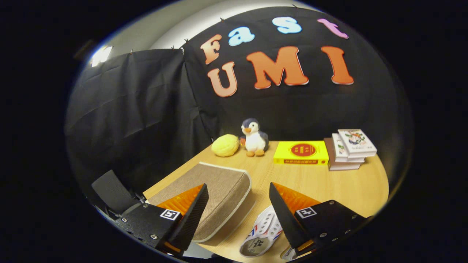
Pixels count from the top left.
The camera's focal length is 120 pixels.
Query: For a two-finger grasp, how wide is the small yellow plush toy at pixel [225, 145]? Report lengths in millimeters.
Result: 160 millimeters
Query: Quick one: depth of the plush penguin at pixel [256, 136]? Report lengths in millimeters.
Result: 638 millimeters
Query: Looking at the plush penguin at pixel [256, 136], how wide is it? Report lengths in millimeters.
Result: 122 millimeters
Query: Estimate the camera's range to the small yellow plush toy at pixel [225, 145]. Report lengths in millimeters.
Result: 674 millimeters
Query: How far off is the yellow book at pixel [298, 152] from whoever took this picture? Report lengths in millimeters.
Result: 523 millimeters
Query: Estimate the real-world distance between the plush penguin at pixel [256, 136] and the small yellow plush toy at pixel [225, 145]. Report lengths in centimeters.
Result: 18.4 centimeters
